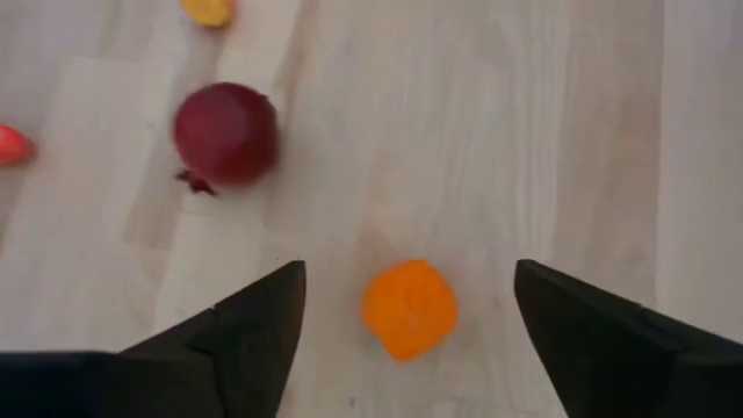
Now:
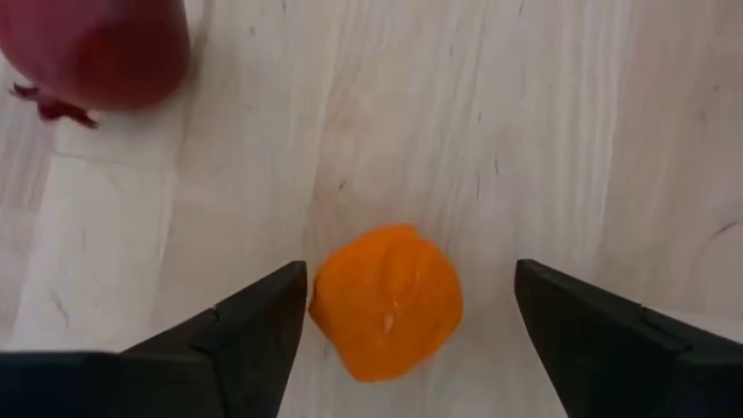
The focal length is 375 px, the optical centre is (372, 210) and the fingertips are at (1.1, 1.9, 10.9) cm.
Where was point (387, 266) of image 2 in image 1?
[409, 286]
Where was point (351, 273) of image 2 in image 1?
[386, 291]
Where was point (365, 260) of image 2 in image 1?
[394, 283]
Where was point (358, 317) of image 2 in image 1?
[393, 317]
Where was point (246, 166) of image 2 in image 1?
[312, 222]
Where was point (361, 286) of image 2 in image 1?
[393, 299]
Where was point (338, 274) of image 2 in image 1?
[378, 292]
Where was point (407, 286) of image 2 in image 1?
[422, 299]
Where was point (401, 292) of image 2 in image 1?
[418, 303]
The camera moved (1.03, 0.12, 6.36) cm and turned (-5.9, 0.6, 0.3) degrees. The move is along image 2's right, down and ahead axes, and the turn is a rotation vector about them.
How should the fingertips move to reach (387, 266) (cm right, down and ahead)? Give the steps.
In image 1: (409, 286)
Lens distortion: small
Corrected for the turn = (409, 286) rotated by (5.9, -0.6, -0.3) degrees = (405, 246)
Disparity in y = 246 - 266 = -20 px
Pixels from centre = 246 - 210 = 36 px
Depth = (focal length · move down - pixels from centre · move ahead) / disparity = (375 · 0.12 - 36 · 6.36) / (-20) = (45 - 228.96) / (-20) = -183.96 / (-20) = 9.2 cm
Right of the camera = (x - centre x) · depth / focal length = (387 - 372) · 9.2 / 375 = 0.4 cm
Down from the camera = (y - centre y) · depth / focal length = (266 - 210) · 9.2 / 375 = 1.4 cm
Offset = (right, down, depth) - fingertips = (0.4, 1.4, 9.2) - (1.1, 1.9, 10.9) = (-0.7, -0.5, -1.7) cm
Would closing now pinch that exact spot? maybe
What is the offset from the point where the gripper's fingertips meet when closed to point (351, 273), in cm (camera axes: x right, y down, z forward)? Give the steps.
In image 1: (386, 291)
Lens distortion: small
Corrected for the turn = (386, 291) rotated by (5.9, -0.6, -0.3) degrees = (382, 251)
Disparity in x = 382 - 351 = 31 px
Pixels from centre = 382 - 372 = 10 px
Depth = (focal length · move right - pixels from centre · move ahead) / disparity = (375 · 1.03 - 10 · 6.36) / 31 = (386.25 - 63.6) / 31 = 322.65 / 31 = 10.4 cm
Right of the camera = (x - centre x) · depth / focal length = (351 - 372) · 10.4 / 375 = -0.6 cm
Down from the camera = (y - centre y) · depth / focal length = (273 - 210) · 10.4 / 375 = 1.7 cm
Offset = (right, down, depth) - fingertips = (-0.6, 1.7, 10.4) - (1.1, 1.9, 10.9) = (-1.7, -0.2, -0.5) cm
Would closing now pinch that exact spot? yes
